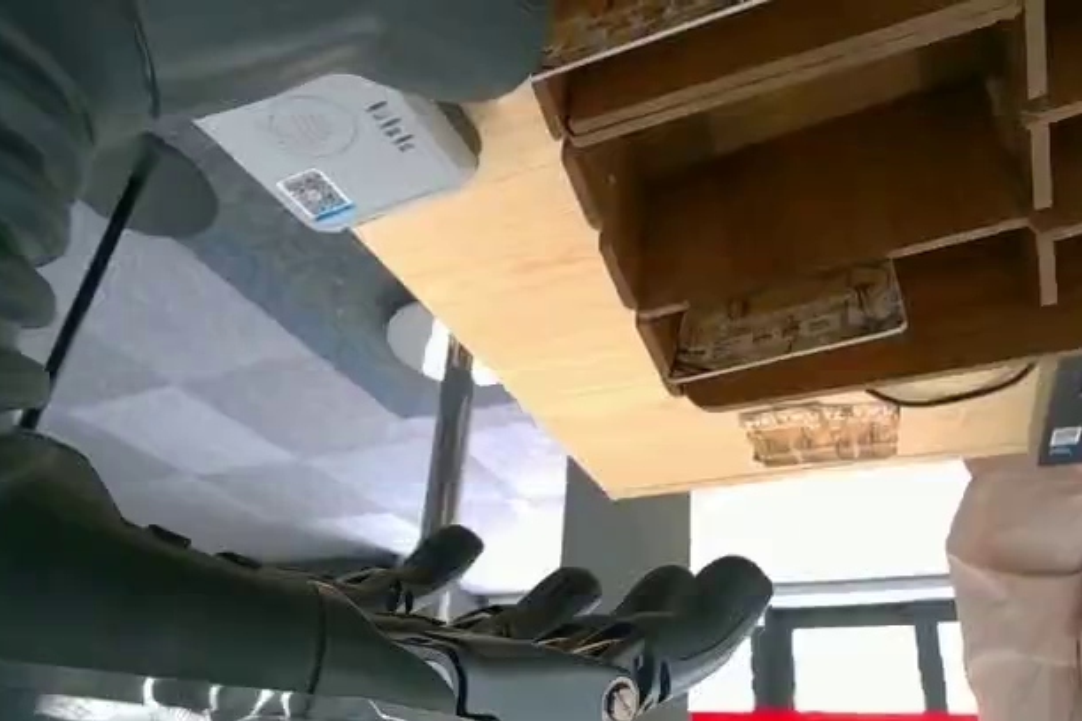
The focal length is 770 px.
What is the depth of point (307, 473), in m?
2.691
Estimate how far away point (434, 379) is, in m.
2.055
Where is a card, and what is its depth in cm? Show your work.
Position in the image: (787, 319)
Edge pixels: (677, 345), (899, 294)
Size in pixels = √((899 - 677)² + (345 - 294)²) = 228 px
True size ≈ 5.3 cm
Distance from the camera = focal length × true size / size in pixels = 770 × 5.3 / 228 = 17.9 cm
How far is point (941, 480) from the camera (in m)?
2.302
